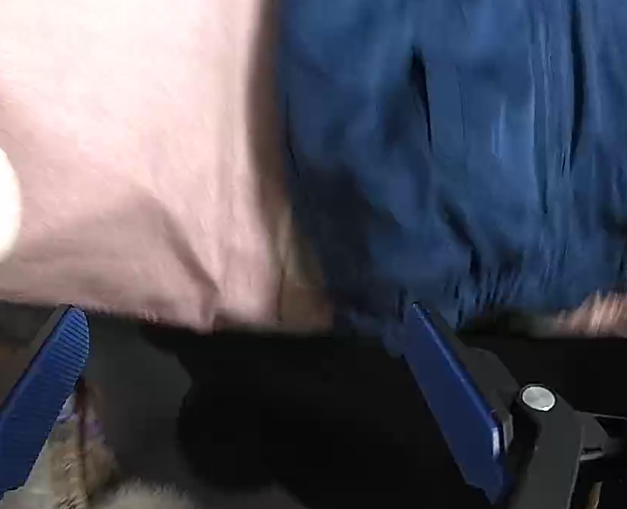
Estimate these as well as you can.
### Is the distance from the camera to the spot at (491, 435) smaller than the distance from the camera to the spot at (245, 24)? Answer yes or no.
Yes

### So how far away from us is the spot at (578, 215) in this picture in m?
0.344

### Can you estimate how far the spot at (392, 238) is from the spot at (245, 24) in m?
0.131

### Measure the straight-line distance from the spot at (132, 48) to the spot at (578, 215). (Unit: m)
0.351

